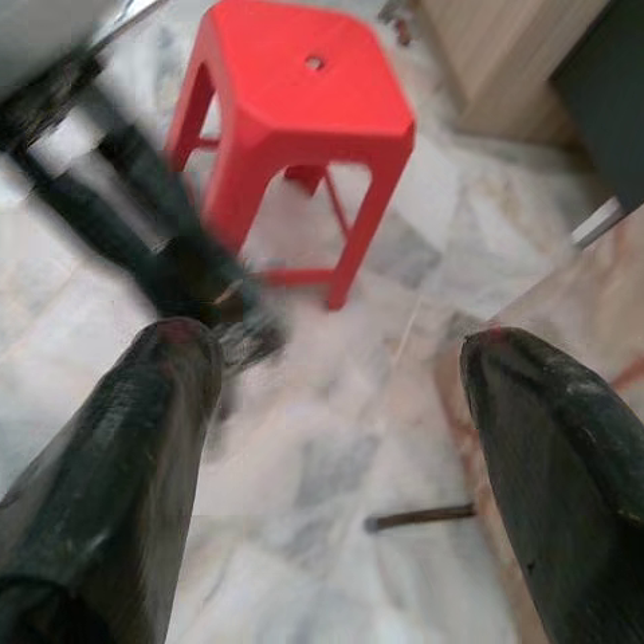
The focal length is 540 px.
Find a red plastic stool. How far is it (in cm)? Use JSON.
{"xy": [299, 77], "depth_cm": 70.9}
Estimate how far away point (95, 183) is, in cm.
12.9
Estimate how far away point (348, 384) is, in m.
0.992
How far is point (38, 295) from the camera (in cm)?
87.9
